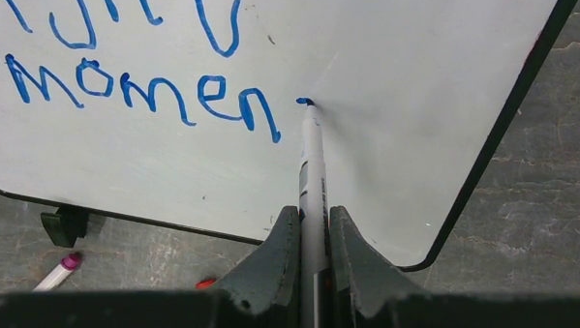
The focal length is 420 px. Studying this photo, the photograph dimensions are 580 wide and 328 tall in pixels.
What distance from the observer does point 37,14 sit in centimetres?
17.9

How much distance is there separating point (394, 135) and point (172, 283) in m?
0.20

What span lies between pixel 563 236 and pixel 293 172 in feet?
0.66

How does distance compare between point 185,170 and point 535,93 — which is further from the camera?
point 535,93

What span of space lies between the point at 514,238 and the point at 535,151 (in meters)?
0.06

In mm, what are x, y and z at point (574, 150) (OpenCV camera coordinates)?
(196, -9, 271)

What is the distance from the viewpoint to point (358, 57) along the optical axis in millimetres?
158

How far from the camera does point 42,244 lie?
31.5 cm

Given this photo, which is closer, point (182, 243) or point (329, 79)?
point (329, 79)

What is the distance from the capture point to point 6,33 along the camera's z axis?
191mm

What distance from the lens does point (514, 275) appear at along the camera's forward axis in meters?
0.28

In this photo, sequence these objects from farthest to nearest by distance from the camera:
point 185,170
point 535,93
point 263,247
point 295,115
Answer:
point 535,93, point 185,170, point 295,115, point 263,247

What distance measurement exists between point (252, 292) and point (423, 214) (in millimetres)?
159

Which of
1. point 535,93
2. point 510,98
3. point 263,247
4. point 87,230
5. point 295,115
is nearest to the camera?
point 263,247

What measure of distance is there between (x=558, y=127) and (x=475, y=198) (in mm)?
75

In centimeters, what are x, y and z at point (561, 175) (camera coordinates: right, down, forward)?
(18.7, 0.8, 27.3)

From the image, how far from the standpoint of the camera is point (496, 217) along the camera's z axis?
27.8 cm

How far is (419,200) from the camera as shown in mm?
208

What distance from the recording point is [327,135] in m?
0.19

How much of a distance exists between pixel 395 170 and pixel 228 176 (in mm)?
90

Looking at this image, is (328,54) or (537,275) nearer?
(328,54)

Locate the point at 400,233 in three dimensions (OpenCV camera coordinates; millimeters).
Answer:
(62, 39, 231)

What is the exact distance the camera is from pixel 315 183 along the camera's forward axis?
0.479 feet
